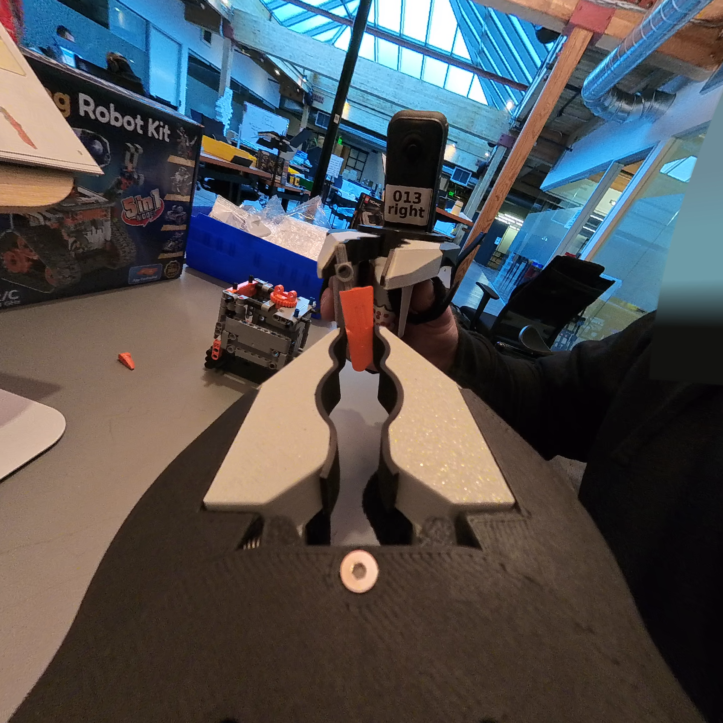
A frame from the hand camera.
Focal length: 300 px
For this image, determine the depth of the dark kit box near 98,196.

33.4 cm

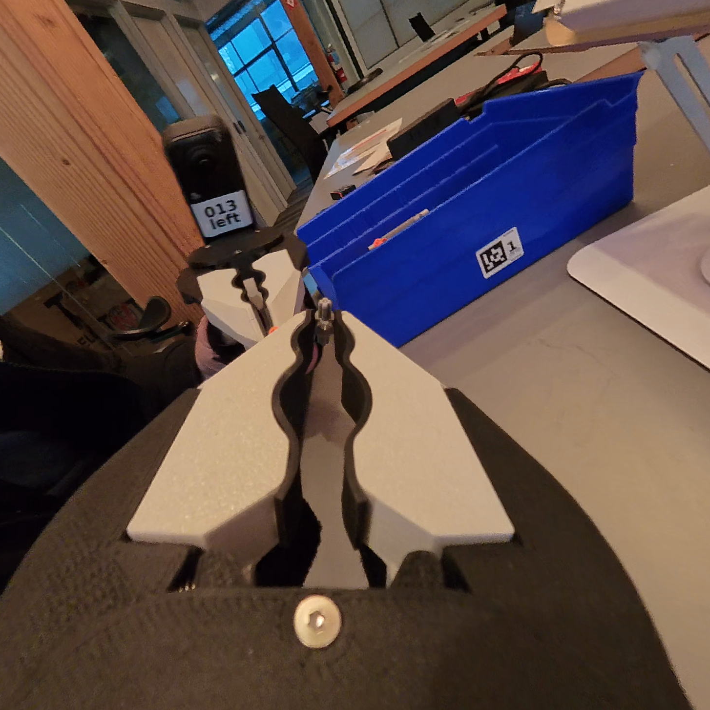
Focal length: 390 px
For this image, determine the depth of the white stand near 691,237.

30.4 cm

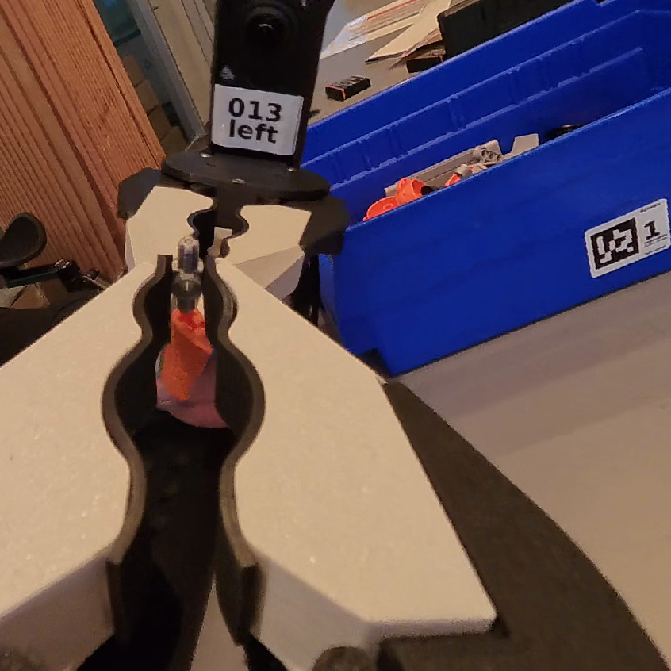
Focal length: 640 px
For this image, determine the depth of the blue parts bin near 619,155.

33.8 cm

